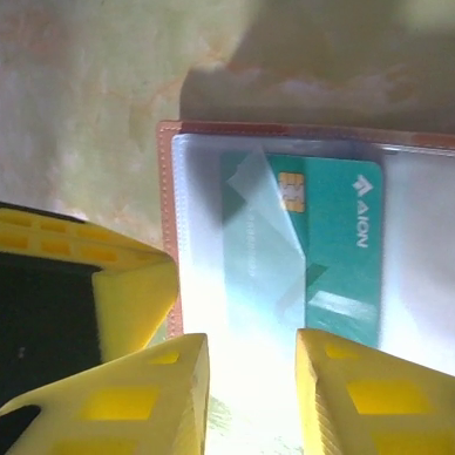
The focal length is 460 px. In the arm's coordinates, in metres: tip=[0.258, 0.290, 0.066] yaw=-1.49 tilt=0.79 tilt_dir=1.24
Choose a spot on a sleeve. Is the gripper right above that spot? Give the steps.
Sleeve: pixel (264, 256)
Going straight down, the gripper lands at: (364, 285)
Error right in the image ≈ -0.036 m
Error up in the image ≈ 0.002 m
Image right, in the arm's axes = (cos(yaw), sin(yaw)) = (cos(-1.49), sin(-1.49)) = (0.081, -0.997)
Image up, in the arm's axes = (-sin(yaw), cos(yaw)) = (0.997, 0.081)
Move = error right × image right + error up × image up = -0.036 × (0.081, -0.997) + 0.002 × (0.997, 0.081) = (-0.001, 0.036) m
Goal = tip + move = (0.258, 0.290) + (-0.001, 0.036) = (0.257, 0.326) m
Length of the move = √((-0.001)² + 0.036²) = 0.036 m
Lined up (within 0.02 m)? 0.036 ≥ 0.02, so no
